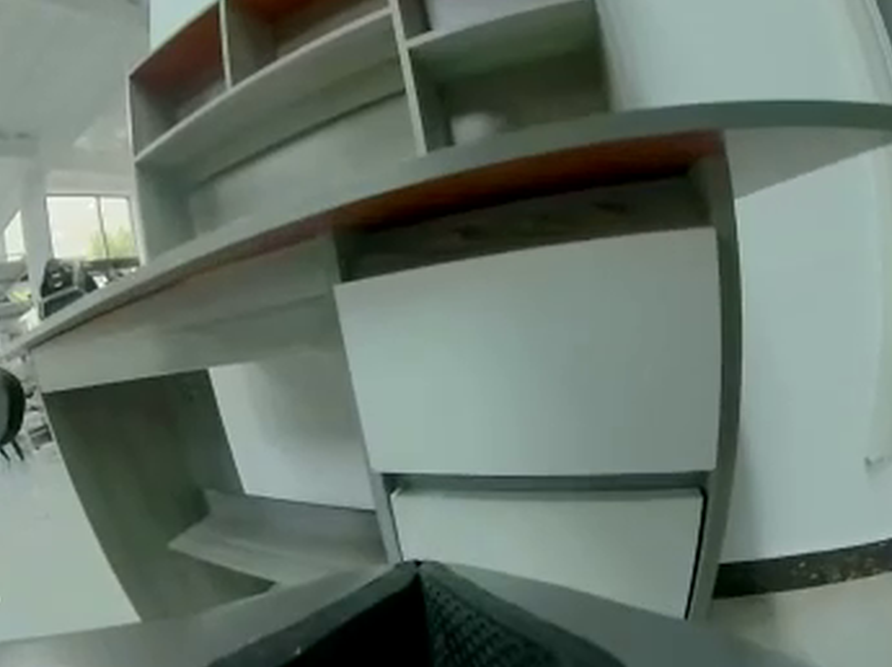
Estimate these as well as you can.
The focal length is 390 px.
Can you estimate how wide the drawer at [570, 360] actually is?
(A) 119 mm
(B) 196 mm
A
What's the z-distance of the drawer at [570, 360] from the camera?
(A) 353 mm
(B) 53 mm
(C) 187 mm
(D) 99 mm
C
